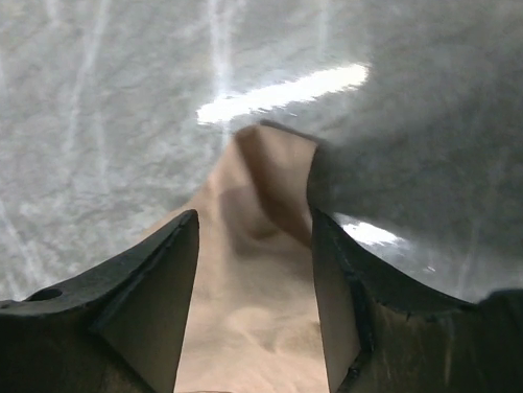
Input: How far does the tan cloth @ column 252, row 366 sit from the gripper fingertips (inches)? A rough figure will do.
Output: 4 in
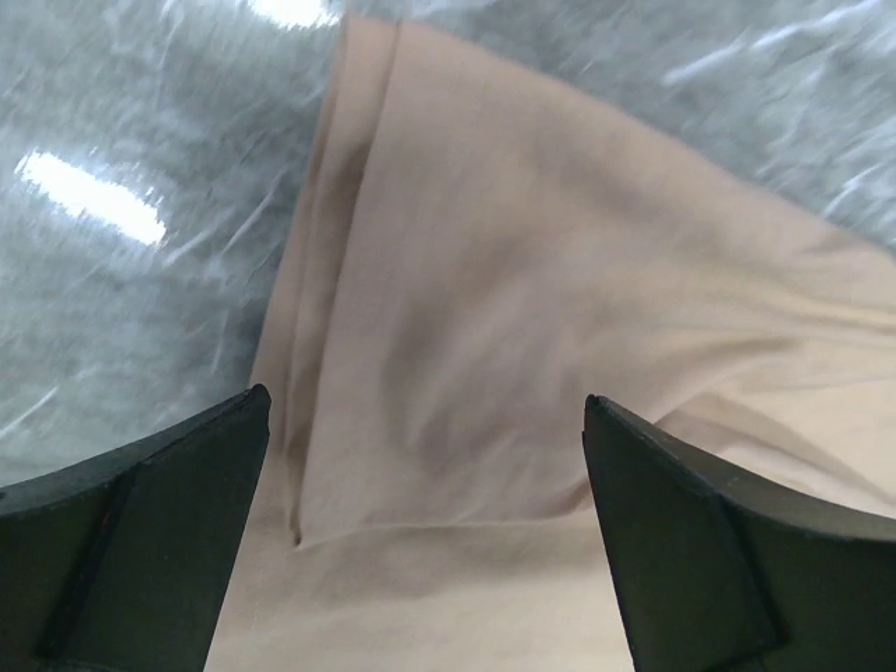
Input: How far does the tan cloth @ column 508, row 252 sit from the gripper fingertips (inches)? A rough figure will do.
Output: 2 in
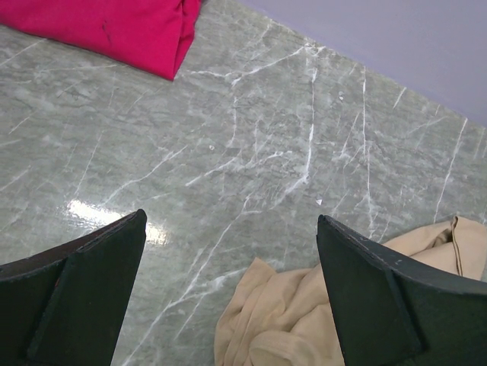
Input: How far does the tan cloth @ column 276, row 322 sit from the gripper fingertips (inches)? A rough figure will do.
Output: 10 in
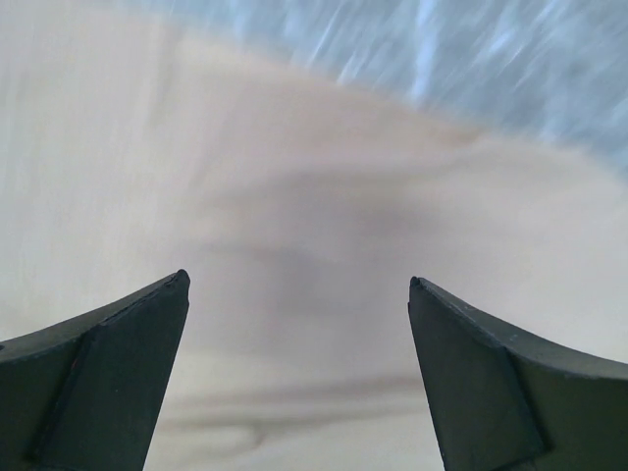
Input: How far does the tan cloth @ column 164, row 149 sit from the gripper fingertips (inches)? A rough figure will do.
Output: 6 in
